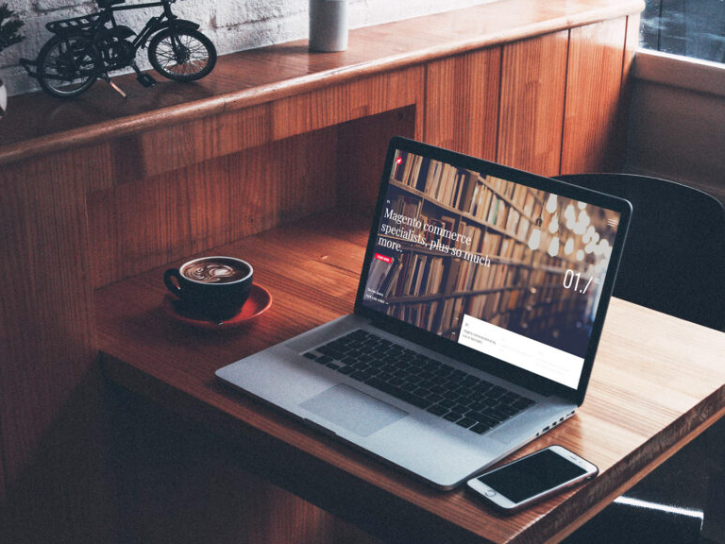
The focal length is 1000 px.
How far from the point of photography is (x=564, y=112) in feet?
6.69

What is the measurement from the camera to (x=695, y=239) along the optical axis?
177 centimetres

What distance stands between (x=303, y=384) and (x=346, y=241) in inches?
21.2

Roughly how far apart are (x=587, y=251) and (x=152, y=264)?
29.1 inches

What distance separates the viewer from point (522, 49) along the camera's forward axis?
1878mm

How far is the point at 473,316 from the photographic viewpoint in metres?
1.35

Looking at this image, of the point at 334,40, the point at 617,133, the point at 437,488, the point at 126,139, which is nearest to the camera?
the point at 437,488

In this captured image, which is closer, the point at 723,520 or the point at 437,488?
the point at 437,488

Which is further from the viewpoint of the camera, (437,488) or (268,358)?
(268,358)

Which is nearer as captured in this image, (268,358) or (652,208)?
(268,358)

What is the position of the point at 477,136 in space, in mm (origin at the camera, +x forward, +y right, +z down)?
(1864, 213, -252)

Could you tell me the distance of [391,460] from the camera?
3.68 ft

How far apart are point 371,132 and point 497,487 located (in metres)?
0.90

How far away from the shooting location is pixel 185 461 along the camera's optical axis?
1582mm

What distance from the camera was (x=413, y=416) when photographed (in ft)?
4.01

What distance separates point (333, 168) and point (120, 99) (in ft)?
2.01

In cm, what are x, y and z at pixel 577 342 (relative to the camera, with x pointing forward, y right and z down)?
(126, 27, 9)

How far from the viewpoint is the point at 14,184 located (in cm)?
118

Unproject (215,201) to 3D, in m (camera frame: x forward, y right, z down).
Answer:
(1.70, -0.25, -0.12)

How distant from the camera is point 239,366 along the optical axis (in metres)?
1.31

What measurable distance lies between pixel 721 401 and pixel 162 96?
0.86 metres

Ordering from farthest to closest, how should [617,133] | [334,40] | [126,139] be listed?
[617,133] → [334,40] → [126,139]

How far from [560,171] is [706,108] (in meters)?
0.34
